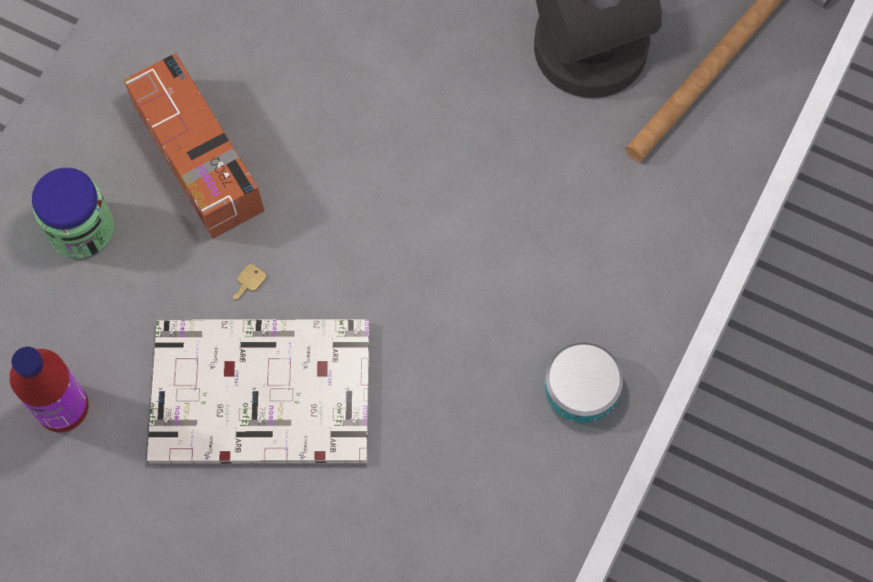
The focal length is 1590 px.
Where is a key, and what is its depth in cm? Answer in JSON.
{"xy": [250, 280], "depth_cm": 182.8}
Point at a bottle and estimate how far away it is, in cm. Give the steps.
Location: (48, 388)
Endpoints: (25, 405), (70, 371)
Size in the image = √((70 - 25)² + (405 - 371)²) = 56 px
Physical size ≈ 5.8 cm
Depth = focal length · physical size / size in the image = 1590 · 5.8 / 56 = 164.7 cm
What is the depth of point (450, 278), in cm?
183.0
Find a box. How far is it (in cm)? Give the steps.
Location: (195, 145)
Endpoints: (148, 67), (241, 223)
Size in the image = √((241 - 148)² + (223 - 67)²) = 182 px
Physical size ≈ 21.4 cm
Depth = focal length · physical size / size in the image = 1590 · 21.4 / 182 = 187.0 cm
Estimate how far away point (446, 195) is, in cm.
186.8
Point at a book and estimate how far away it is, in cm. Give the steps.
Location: (259, 392)
Endpoints: (152, 391), (367, 391)
Size in the image = 367 - 152 = 215 px
Physical size ≈ 24.0 cm
Depth = focal length · physical size / size in the image = 1590 · 24.0 / 215 = 177.5 cm
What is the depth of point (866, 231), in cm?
267.3
